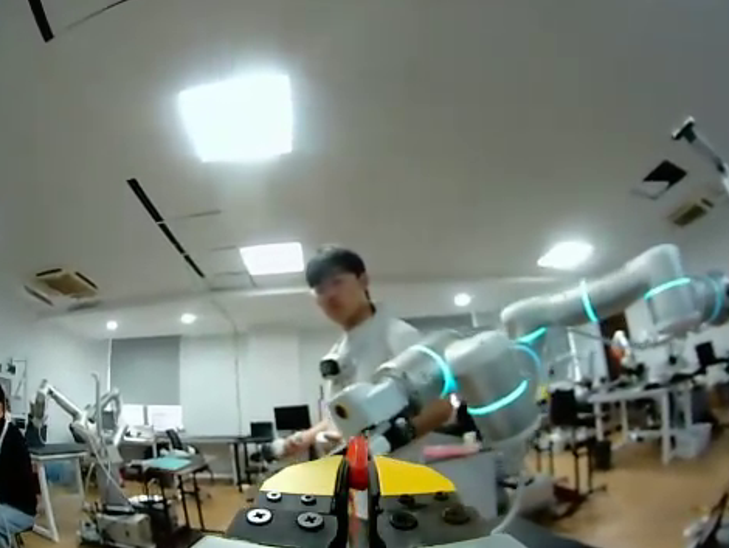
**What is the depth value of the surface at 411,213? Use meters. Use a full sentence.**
From where the picture was taken, the surface at 411,213 is about 2.82 meters away.

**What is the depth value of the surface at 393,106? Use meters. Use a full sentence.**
From where the picture was taken, the surface at 393,106 is about 1.72 meters away.

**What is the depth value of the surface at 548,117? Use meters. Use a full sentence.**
From where the picture was taken, the surface at 548,117 is about 1.77 meters away.

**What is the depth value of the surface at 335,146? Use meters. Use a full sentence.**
From where the picture was taken, the surface at 335,146 is about 1.99 meters away.

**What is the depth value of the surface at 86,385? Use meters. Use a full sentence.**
From where the picture was taken, the surface at 86,385 is about 3.74 meters away.

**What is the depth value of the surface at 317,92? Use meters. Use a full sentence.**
From where the picture was taken, the surface at 317,92 is about 1.58 meters away.

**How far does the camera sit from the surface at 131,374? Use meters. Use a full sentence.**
In this image, the depth of the surface at 131,374 is roughly 4.52 meters.

